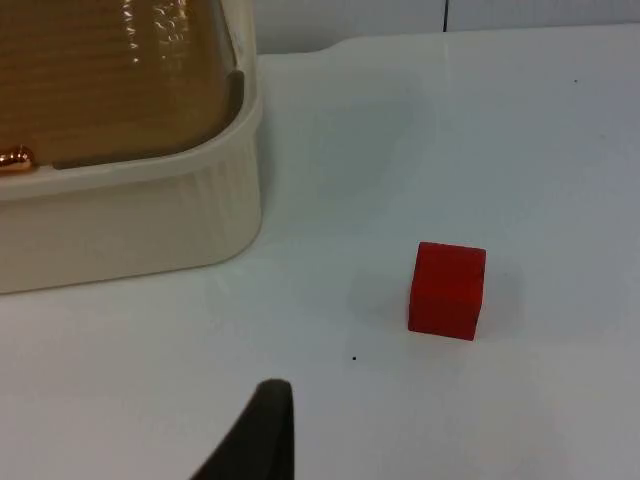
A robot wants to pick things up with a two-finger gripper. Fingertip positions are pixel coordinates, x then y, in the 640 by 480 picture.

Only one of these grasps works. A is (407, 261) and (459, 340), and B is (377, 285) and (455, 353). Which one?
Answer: A

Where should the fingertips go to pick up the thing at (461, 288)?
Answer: [[398, 287], [494, 301]]

